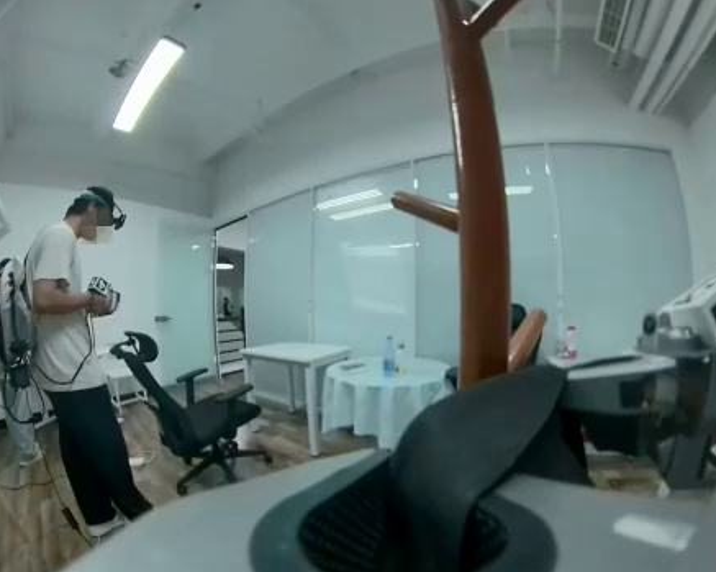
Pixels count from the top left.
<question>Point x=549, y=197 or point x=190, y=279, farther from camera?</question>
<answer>point x=190, y=279</answer>
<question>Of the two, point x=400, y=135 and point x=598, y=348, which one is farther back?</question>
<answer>point x=400, y=135</answer>
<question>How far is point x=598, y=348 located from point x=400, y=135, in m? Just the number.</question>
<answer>2.49</answer>
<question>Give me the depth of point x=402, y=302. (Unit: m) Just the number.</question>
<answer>2.06</answer>
